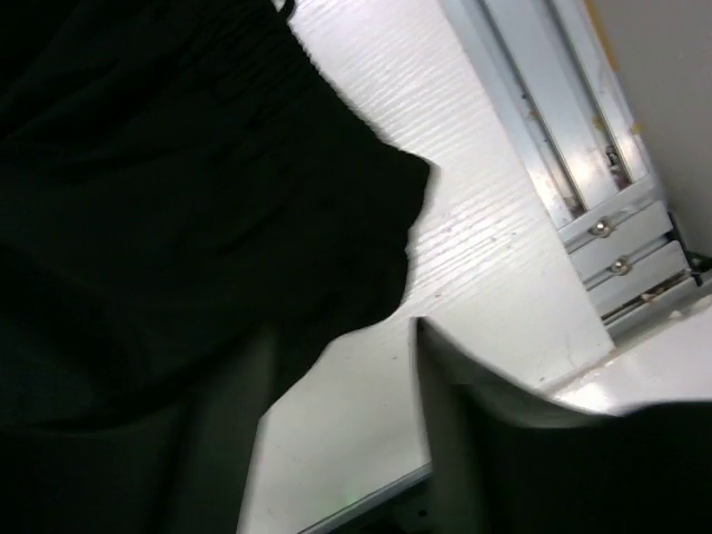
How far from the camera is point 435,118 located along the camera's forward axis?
0.742 feet

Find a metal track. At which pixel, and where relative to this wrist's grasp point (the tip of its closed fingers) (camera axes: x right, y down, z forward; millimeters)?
(579, 145), offset (129, -89, 95)

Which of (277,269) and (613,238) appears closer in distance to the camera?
(277,269)

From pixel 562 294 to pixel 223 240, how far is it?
0.645 feet

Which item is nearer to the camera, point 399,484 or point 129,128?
point 129,128

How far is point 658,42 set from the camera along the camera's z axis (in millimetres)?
205

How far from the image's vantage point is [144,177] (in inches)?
8.18

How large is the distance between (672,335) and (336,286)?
0.683ft

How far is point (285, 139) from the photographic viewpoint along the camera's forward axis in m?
0.213

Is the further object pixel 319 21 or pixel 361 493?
pixel 361 493

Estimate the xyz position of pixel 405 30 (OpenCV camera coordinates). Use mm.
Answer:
(23, -117, 213)

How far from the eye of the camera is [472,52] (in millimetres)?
223

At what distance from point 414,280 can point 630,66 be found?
0.520 ft

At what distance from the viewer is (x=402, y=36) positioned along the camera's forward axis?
21.4cm

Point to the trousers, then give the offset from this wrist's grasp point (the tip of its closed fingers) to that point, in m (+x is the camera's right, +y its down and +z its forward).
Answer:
(167,166), offset (-0.085, -0.069, 0.059)

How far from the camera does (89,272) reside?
21.5 centimetres

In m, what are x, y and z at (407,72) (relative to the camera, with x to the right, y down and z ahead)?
(0.025, -0.099, 0.219)

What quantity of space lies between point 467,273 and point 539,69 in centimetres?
11.5

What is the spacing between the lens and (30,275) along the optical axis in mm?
215
